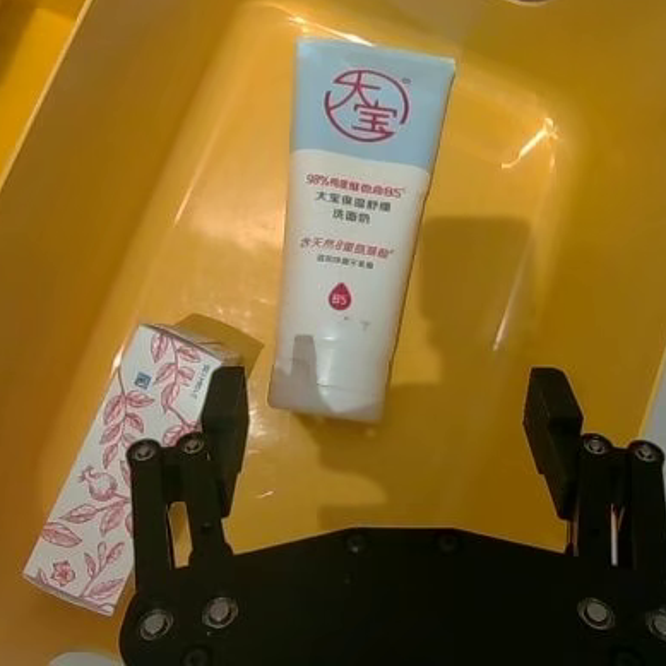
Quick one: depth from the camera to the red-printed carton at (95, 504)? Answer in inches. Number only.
9.1

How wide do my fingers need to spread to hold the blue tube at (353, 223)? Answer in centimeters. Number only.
5.0

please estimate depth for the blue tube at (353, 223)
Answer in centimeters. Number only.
25.4

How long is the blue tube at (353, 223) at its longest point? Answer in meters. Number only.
0.142

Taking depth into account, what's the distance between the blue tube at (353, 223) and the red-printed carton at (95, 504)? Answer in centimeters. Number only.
13.5

